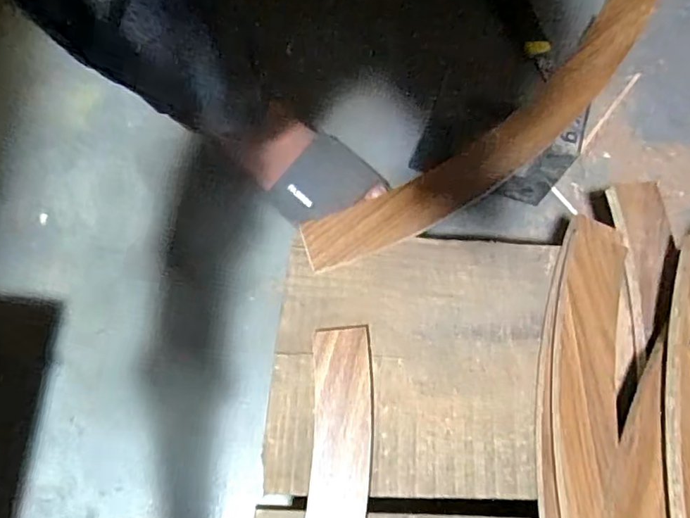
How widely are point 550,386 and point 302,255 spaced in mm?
233

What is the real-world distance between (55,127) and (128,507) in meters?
0.43

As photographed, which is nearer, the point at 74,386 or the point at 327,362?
the point at 327,362

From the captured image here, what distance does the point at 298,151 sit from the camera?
0.54 metres

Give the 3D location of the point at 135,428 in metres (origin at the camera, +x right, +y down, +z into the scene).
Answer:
(-0.213, 0.173, 0.526)

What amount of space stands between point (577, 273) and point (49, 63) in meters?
0.61

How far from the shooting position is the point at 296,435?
1.392ft

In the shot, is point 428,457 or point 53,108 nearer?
point 428,457

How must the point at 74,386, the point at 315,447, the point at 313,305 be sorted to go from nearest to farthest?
the point at 315,447 < the point at 313,305 < the point at 74,386

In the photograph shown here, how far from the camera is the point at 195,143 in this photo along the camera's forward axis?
2.018 feet

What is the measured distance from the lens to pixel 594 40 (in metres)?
0.53

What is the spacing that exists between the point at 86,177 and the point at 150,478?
1.118 feet

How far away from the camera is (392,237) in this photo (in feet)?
1.52

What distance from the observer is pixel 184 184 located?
0.61 meters

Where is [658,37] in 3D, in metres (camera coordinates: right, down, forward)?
(0.397, -0.280, 0.676)

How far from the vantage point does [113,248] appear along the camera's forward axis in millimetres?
588

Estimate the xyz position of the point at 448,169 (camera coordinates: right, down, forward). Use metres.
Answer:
(0.095, -0.081, 0.481)

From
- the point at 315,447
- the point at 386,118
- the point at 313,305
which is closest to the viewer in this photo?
the point at 315,447

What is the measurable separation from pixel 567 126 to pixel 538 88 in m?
0.16

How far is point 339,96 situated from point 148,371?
1.304ft

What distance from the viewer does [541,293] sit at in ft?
1.52

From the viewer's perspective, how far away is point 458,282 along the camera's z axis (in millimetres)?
466
